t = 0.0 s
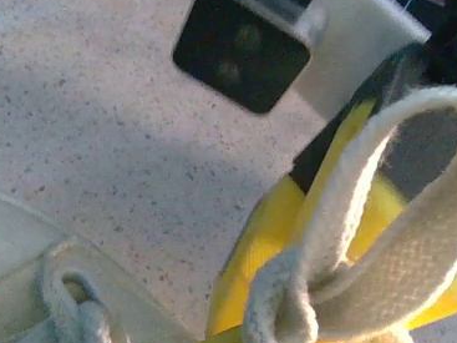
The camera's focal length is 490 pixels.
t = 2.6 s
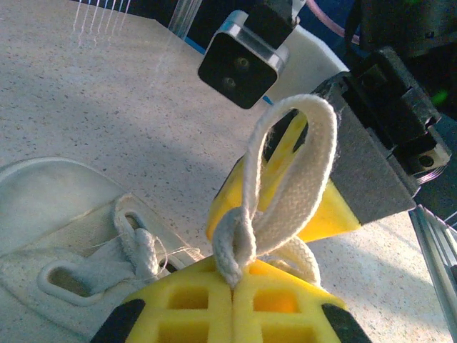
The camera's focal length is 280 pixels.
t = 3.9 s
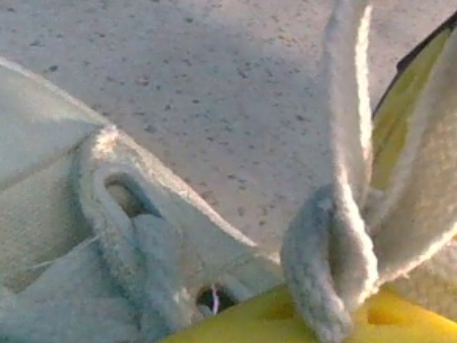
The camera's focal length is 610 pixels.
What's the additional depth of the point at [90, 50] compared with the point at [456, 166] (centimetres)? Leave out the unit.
16.1

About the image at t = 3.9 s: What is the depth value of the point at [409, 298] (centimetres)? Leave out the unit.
8.4

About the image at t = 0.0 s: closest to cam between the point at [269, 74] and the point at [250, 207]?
point at [269, 74]

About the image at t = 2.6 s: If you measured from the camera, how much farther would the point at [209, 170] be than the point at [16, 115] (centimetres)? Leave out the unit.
8.1

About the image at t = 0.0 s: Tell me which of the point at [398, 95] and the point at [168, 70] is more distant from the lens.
point at [168, 70]

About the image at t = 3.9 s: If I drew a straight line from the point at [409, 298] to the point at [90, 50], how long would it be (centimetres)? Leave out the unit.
18.0

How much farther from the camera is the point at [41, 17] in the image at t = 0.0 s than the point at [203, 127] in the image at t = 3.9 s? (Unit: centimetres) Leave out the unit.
11.2

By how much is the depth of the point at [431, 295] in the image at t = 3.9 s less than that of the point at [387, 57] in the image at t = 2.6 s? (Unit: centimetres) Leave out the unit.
3.7

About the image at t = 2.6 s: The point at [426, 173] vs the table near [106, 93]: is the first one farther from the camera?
No.

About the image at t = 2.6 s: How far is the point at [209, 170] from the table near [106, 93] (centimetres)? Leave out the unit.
14.3

